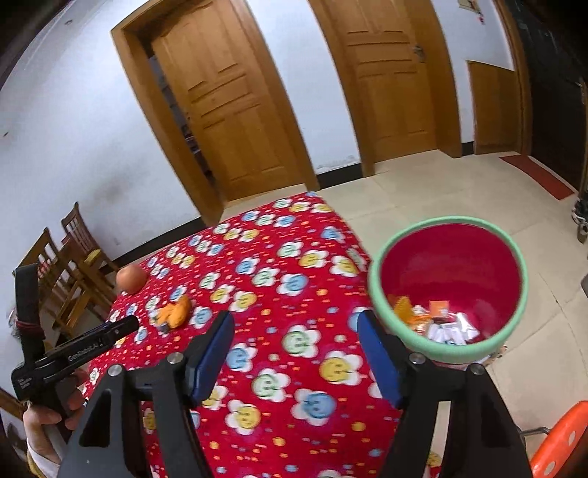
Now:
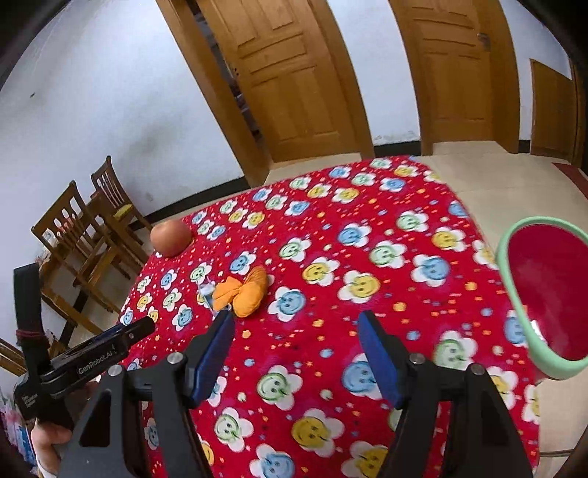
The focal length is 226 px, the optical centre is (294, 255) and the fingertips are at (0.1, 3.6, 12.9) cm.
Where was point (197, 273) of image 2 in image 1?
[150, 304]
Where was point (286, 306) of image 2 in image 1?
[200, 318]
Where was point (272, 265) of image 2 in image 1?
[194, 293]
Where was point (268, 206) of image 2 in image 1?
[197, 249]
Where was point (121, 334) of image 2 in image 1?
[107, 329]
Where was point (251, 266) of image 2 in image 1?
[182, 295]
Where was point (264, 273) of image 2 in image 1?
[187, 298]
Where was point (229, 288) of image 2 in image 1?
[166, 310]
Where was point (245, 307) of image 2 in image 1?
[174, 320]
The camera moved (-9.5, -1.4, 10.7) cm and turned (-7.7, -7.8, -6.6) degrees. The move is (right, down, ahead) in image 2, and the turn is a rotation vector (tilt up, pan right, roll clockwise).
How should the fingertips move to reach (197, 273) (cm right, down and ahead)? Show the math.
In image 1: (150, 304)
Lens distortion: too large to triangulate
Depth by eye ~ 30.7 cm
Right of the camera ~ -14.2 cm
Down from the camera ~ 2.6 cm
From the fingertips = (right, down, depth) - fingertips = (-14.2, 2.6, 30.7) - (0.1, 3.6, 12.9) = (-14.3, -1.0, 17.8) cm
Between the fingers? no
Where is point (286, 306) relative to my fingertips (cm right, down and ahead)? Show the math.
In image 1: (200, 318)
Lens distortion: too large to triangulate
Depth by eye ~ 22.2 cm
Right of the camera = (x - centre x) * depth / focal length = (286 - 294) * 22.2 / 226 = -0.8 cm
Down from the camera = (y - centre y) * depth / focal length = (306 - 255) * 22.2 / 226 = 5.0 cm
From the fingertips = (right, down, depth) - fingertips = (-0.8, 5.0, 22.2) - (0.1, 3.6, 12.9) = (-0.9, 1.4, 9.3) cm
Between the fingers? no
